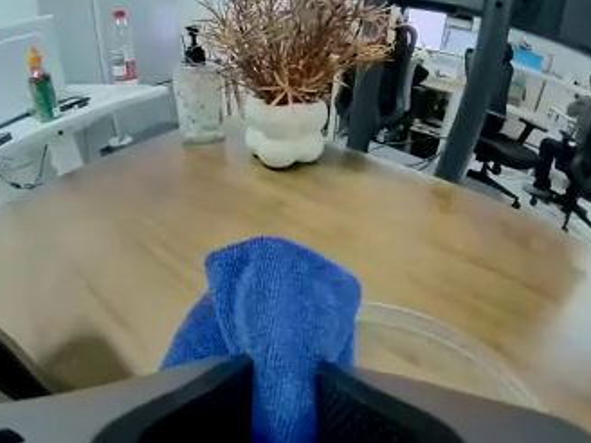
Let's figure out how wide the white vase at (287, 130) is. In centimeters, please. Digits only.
10.3
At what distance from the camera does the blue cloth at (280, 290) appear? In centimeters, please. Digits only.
10.9
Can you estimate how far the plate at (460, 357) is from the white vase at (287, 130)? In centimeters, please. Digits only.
28.3
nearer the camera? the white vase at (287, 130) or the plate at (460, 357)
plate
